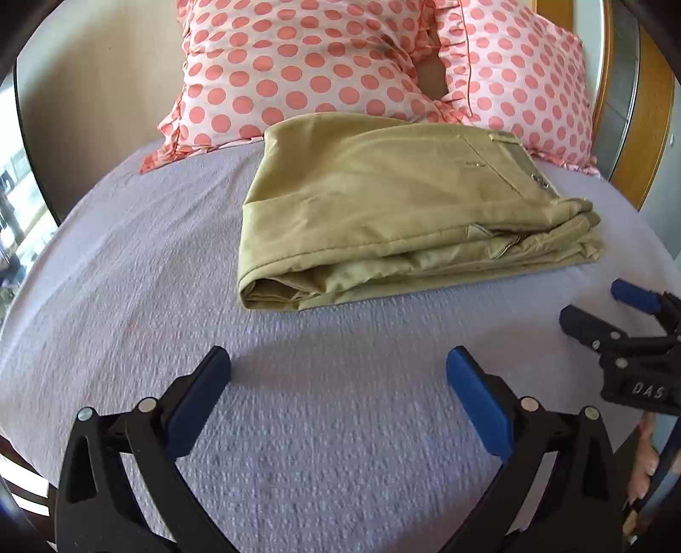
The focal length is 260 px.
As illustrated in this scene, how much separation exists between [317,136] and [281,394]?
215mm

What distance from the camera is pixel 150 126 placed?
1.326ft

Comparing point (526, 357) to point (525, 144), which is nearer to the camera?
point (526, 357)

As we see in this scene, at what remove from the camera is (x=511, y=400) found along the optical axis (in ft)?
0.21

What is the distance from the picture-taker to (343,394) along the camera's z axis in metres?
0.10

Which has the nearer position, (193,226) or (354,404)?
(354,404)

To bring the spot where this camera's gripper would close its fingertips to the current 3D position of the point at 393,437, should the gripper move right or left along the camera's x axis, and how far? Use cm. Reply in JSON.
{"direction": "right", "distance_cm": 2.2}

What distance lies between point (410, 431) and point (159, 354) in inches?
5.04

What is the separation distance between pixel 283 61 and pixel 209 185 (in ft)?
0.69

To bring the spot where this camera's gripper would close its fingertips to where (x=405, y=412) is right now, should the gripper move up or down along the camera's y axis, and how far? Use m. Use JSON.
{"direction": "down", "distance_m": 0.023}

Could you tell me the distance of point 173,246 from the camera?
0.537 ft

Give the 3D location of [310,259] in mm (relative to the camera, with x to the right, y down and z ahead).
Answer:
(-13, -8, 114)

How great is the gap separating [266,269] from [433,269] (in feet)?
0.27

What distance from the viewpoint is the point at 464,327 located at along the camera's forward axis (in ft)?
0.42

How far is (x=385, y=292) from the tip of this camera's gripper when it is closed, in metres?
0.04

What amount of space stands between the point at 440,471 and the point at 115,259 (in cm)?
25.6

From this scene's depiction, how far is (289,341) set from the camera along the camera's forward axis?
0.397 feet

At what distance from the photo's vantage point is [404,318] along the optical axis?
13.1 centimetres

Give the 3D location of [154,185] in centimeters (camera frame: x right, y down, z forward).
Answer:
(-22.2, -11.0, 24.2)

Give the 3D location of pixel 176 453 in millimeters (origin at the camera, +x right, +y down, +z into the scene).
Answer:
(-48, 52, 53)

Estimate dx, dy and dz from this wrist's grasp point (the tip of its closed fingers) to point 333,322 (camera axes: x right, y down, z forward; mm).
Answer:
(-3, -13, -2)

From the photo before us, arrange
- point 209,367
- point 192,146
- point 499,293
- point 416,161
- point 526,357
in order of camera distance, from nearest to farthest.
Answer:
point 209,367
point 526,357
point 499,293
point 416,161
point 192,146

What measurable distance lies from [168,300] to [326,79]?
1.079 ft

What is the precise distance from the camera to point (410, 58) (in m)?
0.35

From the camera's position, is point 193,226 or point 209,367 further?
point 193,226

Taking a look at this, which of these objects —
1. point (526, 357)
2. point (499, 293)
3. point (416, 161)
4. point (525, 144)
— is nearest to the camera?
point (526, 357)

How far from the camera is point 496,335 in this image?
12.3 centimetres
